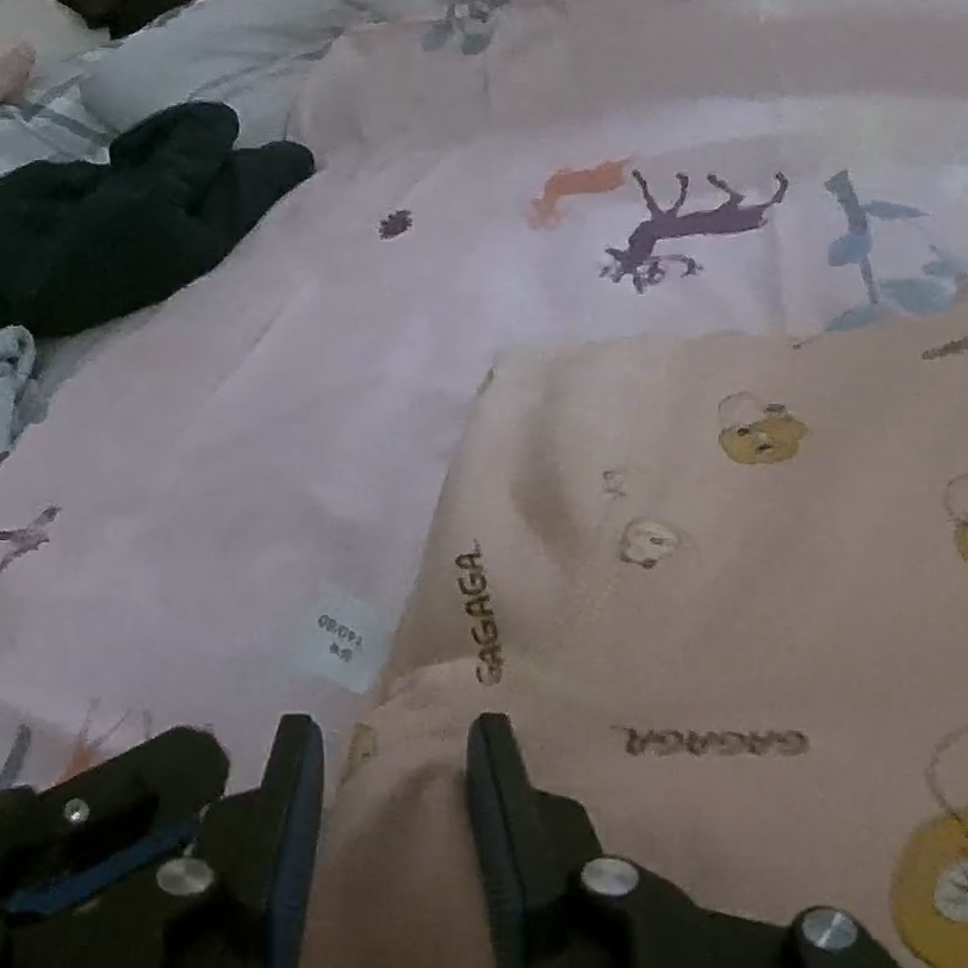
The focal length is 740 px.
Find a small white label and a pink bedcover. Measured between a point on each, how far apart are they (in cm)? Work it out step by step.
Small white label: pixel (345, 639), depth ≈ 19.8 cm
Pink bedcover: pixel (715, 149), depth ≈ 33.4 cm
Offset across the image ≈ 31.3 cm
Depth offset = 33.4 - 19.8 = 13.6 cm
Distance = √(offset across the image² + depth offset²) = √(31.3² + 13.6²) = 34.1 cm
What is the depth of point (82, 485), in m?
0.341
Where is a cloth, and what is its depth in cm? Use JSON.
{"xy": [67, 246], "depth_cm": 50.4}
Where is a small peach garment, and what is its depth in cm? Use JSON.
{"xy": [808, 612], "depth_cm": 12.1}
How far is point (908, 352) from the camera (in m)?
0.152
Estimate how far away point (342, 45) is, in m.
0.609
